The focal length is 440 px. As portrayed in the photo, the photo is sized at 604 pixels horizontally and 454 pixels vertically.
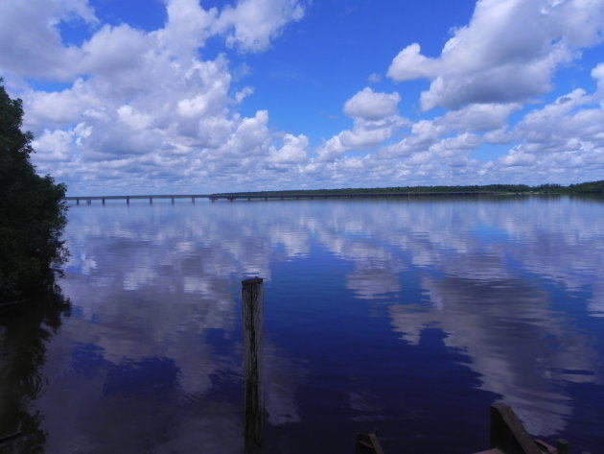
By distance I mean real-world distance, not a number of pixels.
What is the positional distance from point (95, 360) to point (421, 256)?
92.8 feet

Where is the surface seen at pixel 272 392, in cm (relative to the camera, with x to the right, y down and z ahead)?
(-90, 507, 1338)

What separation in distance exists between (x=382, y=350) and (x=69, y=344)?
1286 cm

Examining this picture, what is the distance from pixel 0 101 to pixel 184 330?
18538 millimetres

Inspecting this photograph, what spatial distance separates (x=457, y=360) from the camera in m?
15.2

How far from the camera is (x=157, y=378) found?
1442 centimetres

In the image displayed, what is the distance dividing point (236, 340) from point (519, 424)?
12.3 m

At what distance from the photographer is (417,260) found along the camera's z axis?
35844 mm

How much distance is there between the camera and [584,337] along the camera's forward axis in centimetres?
1727

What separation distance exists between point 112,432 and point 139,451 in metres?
1.26

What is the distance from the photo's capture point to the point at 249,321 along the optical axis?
1005cm

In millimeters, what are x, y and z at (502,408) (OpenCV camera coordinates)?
(3524, 3179, 7637)

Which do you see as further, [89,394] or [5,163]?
[5,163]

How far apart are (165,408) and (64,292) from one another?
770 inches

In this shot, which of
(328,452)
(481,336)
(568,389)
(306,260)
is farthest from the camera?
(306,260)

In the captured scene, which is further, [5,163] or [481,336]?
[5,163]

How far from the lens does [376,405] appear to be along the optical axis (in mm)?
12383

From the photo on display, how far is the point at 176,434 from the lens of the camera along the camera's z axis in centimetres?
1121

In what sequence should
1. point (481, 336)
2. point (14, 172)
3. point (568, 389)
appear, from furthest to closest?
point (14, 172), point (481, 336), point (568, 389)

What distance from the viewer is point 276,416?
1203 cm

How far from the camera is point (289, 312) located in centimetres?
2159

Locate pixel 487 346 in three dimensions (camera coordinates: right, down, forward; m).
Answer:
(7.07, 4.53, 16.59)

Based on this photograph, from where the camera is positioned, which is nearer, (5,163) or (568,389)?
(568,389)
